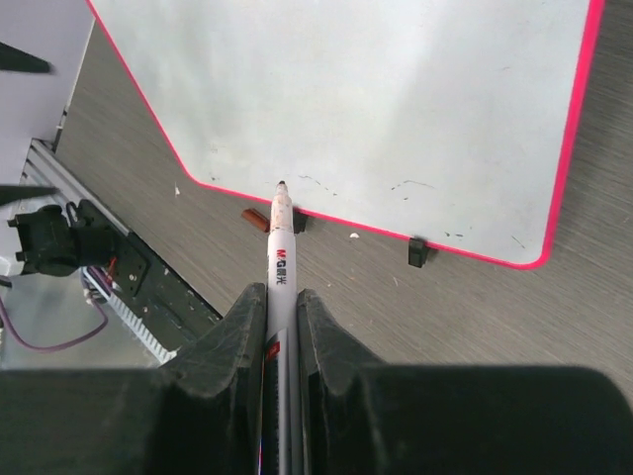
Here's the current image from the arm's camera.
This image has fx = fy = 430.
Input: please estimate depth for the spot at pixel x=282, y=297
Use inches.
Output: 5.1
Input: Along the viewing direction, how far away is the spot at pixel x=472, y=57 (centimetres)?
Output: 25.0
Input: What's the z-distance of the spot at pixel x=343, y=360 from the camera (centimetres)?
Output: 8.2
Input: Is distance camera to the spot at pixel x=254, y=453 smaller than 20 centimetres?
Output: yep
